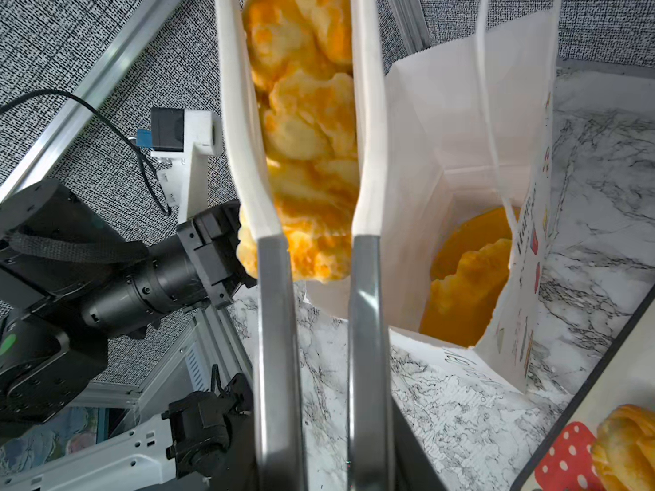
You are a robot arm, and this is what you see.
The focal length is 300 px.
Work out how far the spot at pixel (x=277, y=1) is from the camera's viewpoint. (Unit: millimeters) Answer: 99
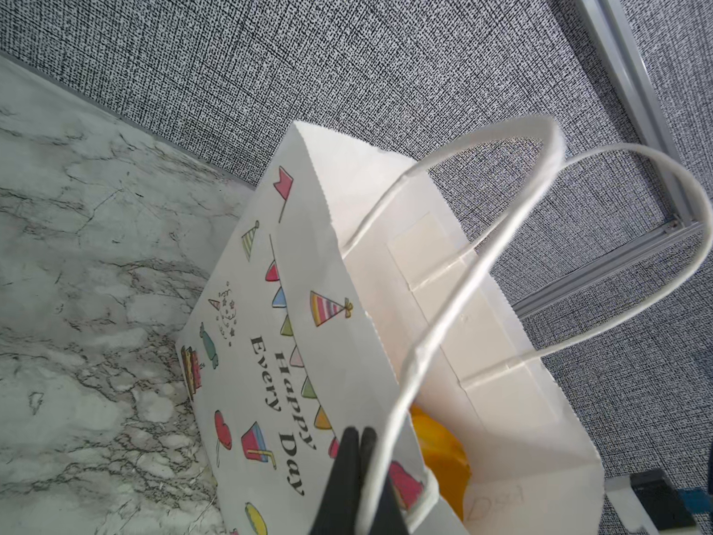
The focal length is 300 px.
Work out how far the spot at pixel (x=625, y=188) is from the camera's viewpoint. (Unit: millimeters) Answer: 613
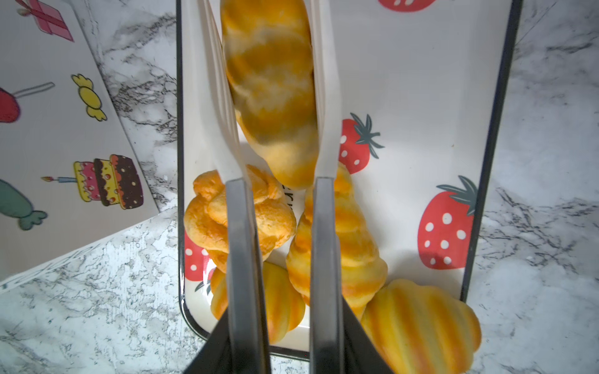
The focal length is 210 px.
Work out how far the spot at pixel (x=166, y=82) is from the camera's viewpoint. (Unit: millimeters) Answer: 206
